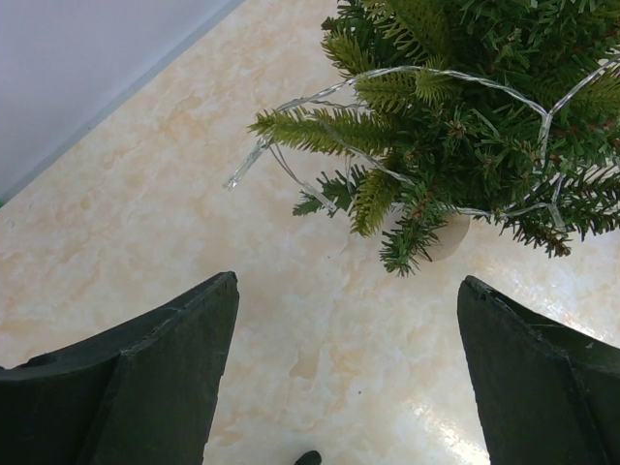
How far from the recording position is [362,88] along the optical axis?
0.584 feet

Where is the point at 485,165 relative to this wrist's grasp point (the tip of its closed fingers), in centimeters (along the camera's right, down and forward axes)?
(6.4, -4.8, 2.6)

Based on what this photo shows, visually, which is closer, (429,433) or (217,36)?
(429,433)

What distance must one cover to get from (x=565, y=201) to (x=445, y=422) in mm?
301

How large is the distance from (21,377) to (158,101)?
0.632 metres

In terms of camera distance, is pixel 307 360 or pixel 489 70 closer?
pixel 489 70

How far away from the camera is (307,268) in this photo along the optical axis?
0.510 meters

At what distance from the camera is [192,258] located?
0.541 m

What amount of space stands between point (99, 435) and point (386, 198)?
17.4 cm

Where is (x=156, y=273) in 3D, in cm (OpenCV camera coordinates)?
(-19.2, 5.2, 54.3)

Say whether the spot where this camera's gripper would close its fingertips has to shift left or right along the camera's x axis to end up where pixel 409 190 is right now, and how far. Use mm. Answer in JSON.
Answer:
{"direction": "right", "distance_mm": 38}

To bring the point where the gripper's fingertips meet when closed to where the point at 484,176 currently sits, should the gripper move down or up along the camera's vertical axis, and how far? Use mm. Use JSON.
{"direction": "up", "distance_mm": 45}

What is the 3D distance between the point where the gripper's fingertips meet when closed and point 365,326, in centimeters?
34.4

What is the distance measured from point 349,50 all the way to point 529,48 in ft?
0.281

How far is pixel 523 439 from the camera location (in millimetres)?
90

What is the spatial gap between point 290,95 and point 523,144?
473 millimetres

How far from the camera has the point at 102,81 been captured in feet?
2.085

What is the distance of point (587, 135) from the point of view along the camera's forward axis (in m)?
0.175

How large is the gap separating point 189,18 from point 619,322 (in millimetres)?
718

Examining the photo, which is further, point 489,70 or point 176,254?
point 176,254

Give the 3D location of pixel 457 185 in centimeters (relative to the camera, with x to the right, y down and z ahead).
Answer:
(7.2, -2.3, 19.7)

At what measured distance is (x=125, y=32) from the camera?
2.002 ft

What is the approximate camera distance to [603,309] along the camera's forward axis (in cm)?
43.6

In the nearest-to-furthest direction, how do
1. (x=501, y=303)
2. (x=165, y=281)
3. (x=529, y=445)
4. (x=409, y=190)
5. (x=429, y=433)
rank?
(x=529, y=445) < (x=501, y=303) < (x=409, y=190) < (x=429, y=433) < (x=165, y=281)

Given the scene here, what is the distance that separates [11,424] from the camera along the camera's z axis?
0.185 feet

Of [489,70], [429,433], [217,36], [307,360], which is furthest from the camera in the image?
[217,36]

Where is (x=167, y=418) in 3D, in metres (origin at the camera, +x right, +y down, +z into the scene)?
(-0.032, 0.043, 0.098)
